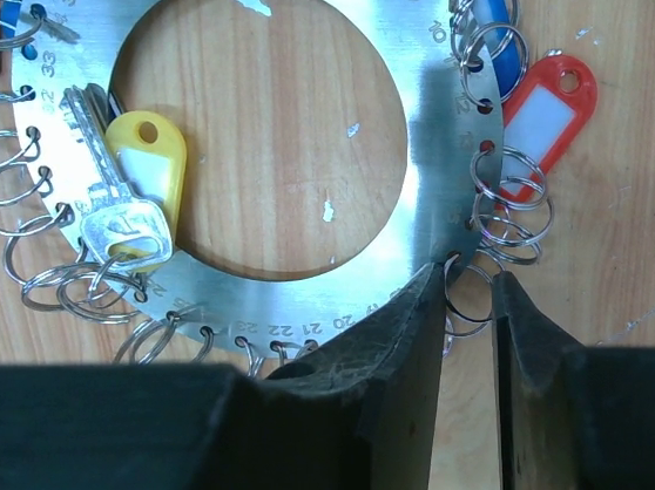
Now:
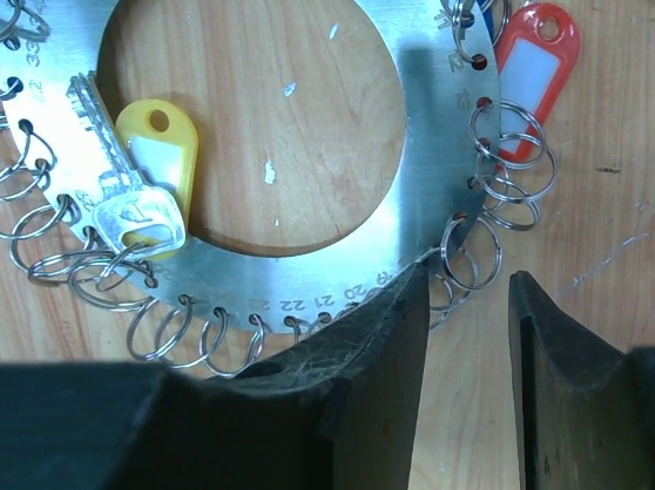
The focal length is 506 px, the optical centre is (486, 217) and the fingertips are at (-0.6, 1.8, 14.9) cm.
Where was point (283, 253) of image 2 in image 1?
[275, 278]
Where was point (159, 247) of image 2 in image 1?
[146, 260]
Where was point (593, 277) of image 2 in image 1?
[647, 321]
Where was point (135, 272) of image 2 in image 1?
[129, 287]
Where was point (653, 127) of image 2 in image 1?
out of view
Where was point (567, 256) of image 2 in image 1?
[621, 300]
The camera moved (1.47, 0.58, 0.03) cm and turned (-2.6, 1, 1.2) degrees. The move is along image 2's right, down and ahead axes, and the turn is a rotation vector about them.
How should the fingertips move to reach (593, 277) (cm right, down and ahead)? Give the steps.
Match in image 1: (647, 321)
Lens distortion: small
Corrected for the turn = (647, 321) rotated by (2.6, -1, -1.2) degrees = (638, 294)
Disparity in x = 638 - 593 = 45 px
Pixels from centre = 638 - 486 = 152 px
Depth = (focal length * move right - pixels from centre * move ahead) / disparity = (506 * 1.47 - 152 * 0.03) / 45 = (743.82 - 4.56) / 45 = 739.26 / 45 = 16.4 cm
Right of the camera = (x - centre x) * depth / focal length = (593 - 486) * 16.4 / 506 = 3.5 cm
Down from the camera = (y - centre y) * depth / focal length = (277 - 217) * 16.4 / 506 = 1.9 cm
From the fingertips = (right, down, depth) - fingertips = (3.5, 1.9, 16.4) - (-0.6, 1.8, 14.9) = (4.1, 0.1, 1.5) cm
Would closing now pinch that exact spot? maybe
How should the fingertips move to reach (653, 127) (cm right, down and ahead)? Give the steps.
Match in image 1: out of view, so can't triangulate
Estimated depth: about 15.0 cm
Right of the camera = (x - centre x) * depth / focal length = (653 - 486) * 15.0 / 506 = 5.0 cm
Down from the camera = (y - centre y) * depth / focal length = (127 - 217) * 15.0 / 506 = -2.7 cm
From the fingertips = (right, down, depth) - fingertips = (5.0, -2.7, 15.0) - (-0.6, 1.8, 14.9) = (5.6, -4.5, 0.1) cm
Would closing now pinch that exact spot? no
